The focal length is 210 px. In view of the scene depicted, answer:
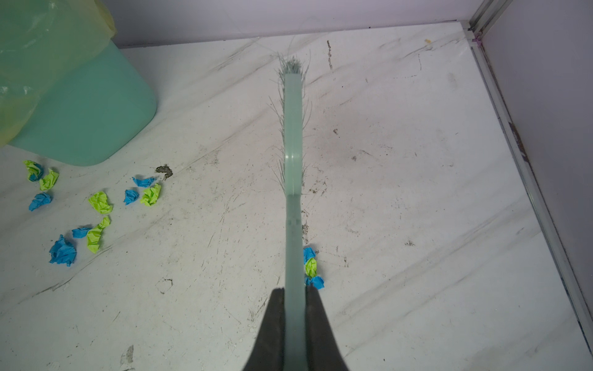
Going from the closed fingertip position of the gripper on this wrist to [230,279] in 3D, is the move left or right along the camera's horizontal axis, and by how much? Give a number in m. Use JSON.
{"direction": "left", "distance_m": 0.089}

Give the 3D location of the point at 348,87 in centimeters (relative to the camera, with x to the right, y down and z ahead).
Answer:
(10.5, -16.2, 39.3)

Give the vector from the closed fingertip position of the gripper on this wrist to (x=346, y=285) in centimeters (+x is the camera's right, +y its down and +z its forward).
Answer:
(7.7, 8.9, 19.8)

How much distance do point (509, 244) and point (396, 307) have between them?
0.188 m

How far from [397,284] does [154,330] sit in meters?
0.339

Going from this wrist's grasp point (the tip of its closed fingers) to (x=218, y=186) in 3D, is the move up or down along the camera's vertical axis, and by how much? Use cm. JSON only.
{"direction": "up", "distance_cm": 3.9}

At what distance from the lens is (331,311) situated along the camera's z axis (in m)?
0.283

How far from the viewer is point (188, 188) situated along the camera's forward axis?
346 millimetres

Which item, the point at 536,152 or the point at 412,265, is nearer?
the point at 412,265

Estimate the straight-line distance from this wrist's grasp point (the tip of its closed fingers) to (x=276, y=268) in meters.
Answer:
0.221

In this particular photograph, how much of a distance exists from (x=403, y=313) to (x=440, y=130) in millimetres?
280

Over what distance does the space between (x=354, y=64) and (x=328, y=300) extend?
0.394 metres

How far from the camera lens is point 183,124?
0.383 m

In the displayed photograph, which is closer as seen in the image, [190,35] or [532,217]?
[532,217]

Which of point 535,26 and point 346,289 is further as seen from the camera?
point 535,26

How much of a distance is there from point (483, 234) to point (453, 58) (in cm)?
31.1

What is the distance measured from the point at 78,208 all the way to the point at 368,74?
0.554 meters

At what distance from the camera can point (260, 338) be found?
66mm

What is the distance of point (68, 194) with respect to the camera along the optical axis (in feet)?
1.156

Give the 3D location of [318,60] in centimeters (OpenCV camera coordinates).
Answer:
(5.1, -22.2, 41.5)

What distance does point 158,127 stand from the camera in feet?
1.261

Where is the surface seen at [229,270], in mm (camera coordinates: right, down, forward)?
(-93, 124, 305)

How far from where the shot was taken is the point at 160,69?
0.425 m

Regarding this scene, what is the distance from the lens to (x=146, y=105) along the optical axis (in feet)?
1.192

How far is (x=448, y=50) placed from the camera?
408 millimetres
